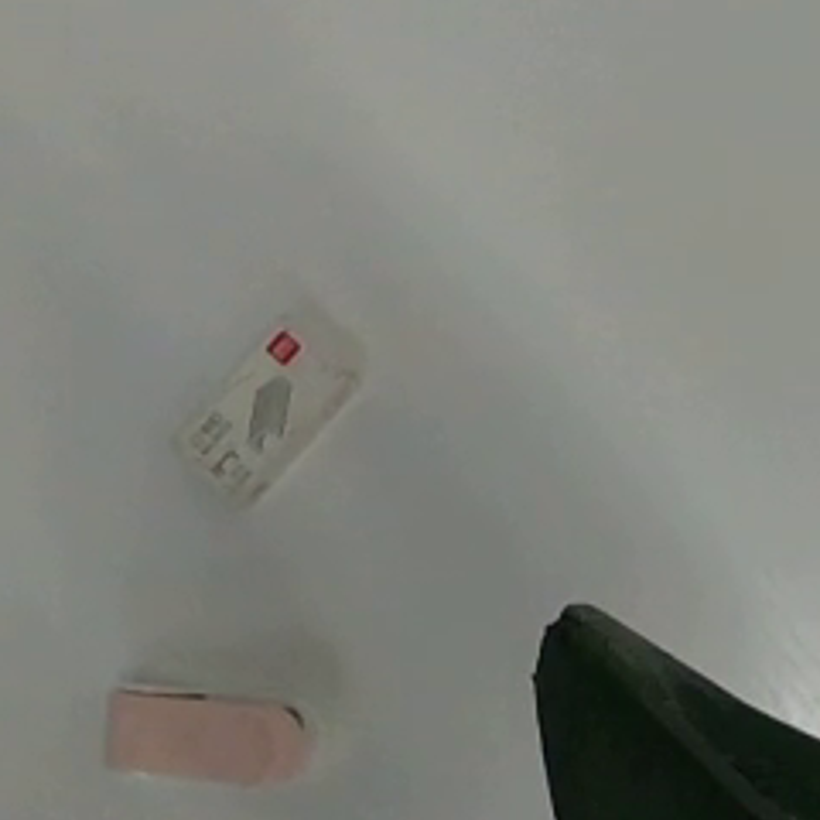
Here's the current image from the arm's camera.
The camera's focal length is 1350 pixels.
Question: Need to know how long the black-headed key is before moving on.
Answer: I don't see any black-headed key in this image.

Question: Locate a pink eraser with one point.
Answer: (213, 732)

